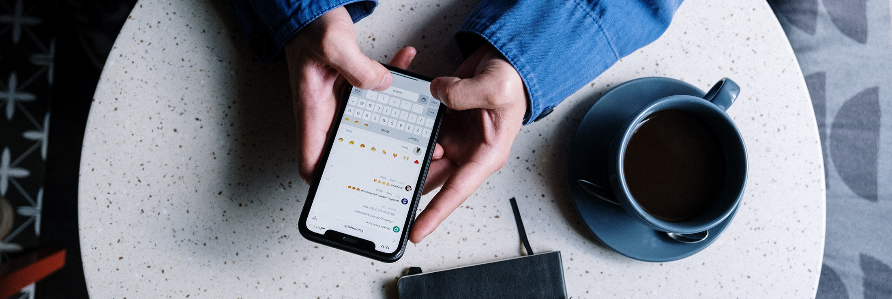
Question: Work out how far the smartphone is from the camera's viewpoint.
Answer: 39.6 centimeters

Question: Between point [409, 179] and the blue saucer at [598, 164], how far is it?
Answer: 15.2 centimeters

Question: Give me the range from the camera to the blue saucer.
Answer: 41.0 centimeters

